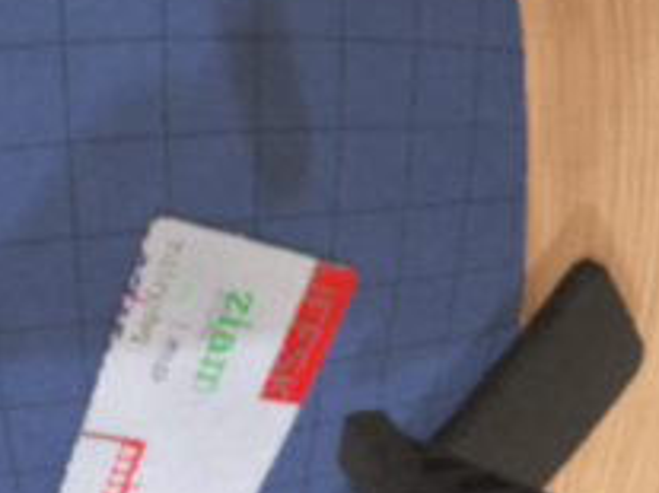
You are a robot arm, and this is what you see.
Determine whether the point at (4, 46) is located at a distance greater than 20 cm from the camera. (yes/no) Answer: No
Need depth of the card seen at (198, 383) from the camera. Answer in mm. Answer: About 146 mm
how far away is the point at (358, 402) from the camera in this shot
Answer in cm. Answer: About 17.3 cm
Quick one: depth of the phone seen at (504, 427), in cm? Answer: About 19.6 cm
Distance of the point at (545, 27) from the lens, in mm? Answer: About 161 mm
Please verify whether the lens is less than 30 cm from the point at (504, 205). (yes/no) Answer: Yes
